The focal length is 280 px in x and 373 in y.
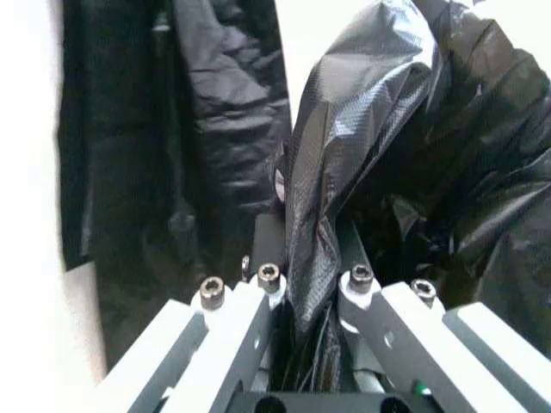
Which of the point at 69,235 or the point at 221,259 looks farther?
the point at 221,259

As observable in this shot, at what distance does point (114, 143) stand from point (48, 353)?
0.608ft

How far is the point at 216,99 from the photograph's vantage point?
1.390ft

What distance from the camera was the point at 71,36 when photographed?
27.2 centimetres

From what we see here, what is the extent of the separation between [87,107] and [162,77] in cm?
10.1

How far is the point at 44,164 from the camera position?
0.968 ft

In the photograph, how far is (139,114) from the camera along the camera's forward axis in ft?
1.040

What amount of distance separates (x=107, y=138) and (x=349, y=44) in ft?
0.868

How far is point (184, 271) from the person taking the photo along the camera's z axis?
1.314ft

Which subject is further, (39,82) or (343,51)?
(39,82)

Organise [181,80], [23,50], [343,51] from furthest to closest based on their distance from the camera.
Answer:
[181,80], [23,50], [343,51]

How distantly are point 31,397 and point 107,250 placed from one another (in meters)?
0.130

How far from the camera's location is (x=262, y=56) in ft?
1.421

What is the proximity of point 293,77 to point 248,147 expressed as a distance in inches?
4.39

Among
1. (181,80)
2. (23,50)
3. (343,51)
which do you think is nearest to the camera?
(343,51)

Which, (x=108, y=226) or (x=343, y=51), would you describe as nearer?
(x=343, y=51)

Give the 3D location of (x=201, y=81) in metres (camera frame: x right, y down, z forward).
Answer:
(-0.106, -0.140, 0.404)

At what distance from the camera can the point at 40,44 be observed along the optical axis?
293 millimetres

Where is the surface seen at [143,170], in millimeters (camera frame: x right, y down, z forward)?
(-156, -35, 331)

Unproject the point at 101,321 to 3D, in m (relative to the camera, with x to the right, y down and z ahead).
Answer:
(-0.208, 0.101, 0.331)

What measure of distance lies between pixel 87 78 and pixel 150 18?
0.325ft

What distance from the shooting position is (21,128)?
28.1cm

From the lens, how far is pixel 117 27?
287mm
